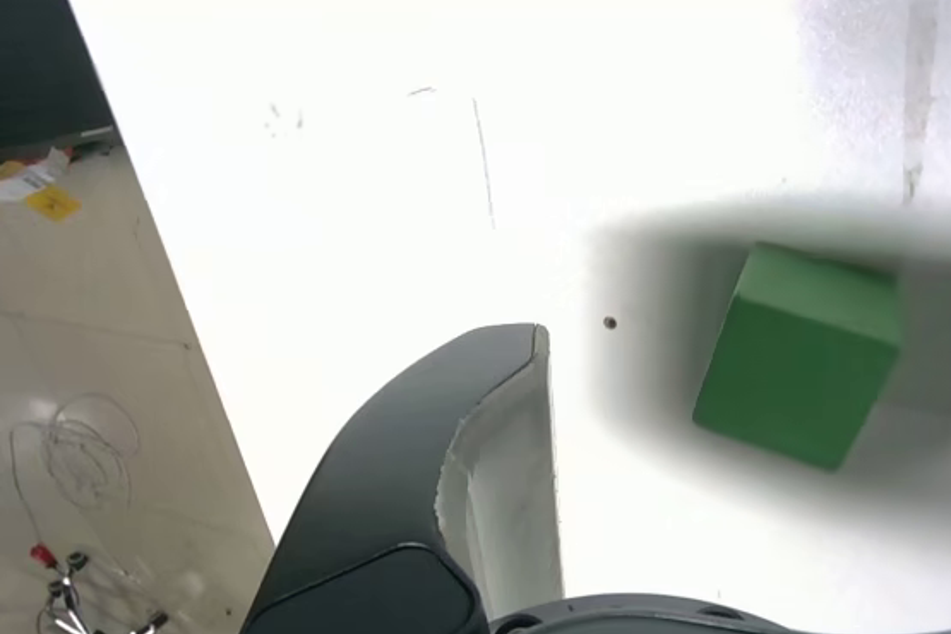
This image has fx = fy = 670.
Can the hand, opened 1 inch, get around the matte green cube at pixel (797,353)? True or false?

False

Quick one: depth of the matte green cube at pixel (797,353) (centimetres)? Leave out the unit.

16.1

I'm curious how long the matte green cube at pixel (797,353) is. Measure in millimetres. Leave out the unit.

57

